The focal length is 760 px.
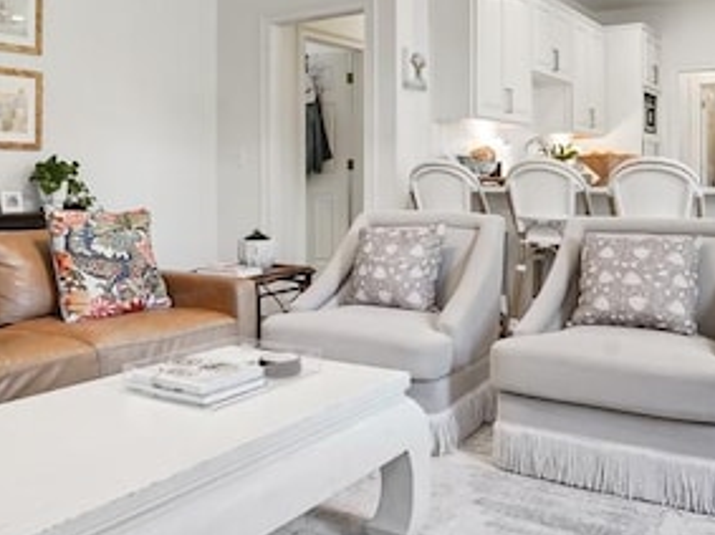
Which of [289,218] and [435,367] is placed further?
[289,218]

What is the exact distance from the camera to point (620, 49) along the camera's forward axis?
717 centimetres

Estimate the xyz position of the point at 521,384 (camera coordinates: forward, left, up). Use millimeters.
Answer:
(2634, -563, -395)

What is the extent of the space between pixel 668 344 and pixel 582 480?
21.2 inches

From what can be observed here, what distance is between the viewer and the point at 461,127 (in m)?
5.38

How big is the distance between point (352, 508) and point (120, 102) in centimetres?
323

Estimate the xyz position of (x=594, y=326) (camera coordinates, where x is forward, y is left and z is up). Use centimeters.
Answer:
(285, -89, -21)

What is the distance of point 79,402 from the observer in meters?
1.89

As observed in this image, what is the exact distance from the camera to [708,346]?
8.47ft

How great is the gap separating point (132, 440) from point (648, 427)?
1634 mm

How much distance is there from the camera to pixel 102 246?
129 inches

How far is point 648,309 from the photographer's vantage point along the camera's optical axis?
9.13 feet

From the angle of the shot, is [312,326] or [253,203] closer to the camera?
[312,326]

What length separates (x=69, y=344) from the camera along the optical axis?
2.79 meters

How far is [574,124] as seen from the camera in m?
6.60

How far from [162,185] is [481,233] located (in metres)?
2.53

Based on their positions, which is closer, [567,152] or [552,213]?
[552,213]

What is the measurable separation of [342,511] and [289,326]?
2.97 feet

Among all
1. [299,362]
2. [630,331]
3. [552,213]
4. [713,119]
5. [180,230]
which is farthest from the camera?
[713,119]

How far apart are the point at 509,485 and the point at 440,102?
3.02 meters

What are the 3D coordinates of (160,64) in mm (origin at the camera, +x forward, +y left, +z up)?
(4900, 1303, 1353)

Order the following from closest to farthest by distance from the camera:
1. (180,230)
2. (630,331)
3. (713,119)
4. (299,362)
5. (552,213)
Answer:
(299,362) < (630,331) < (552,213) < (180,230) < (713,119)

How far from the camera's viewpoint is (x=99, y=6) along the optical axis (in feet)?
14.7
